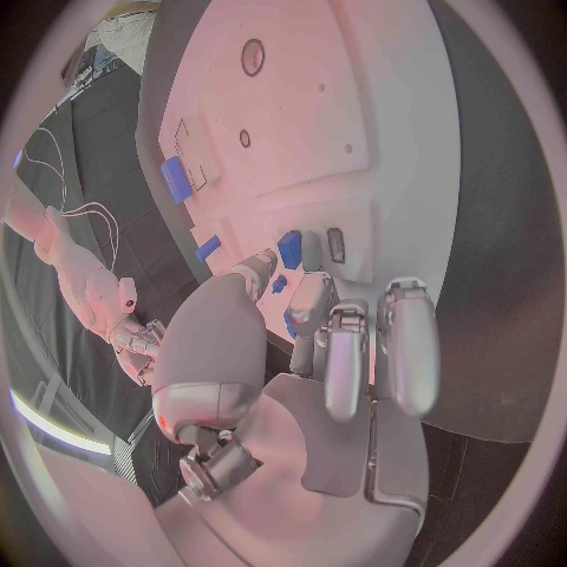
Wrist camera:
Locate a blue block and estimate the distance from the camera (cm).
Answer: (289, 248), 11.9 cm
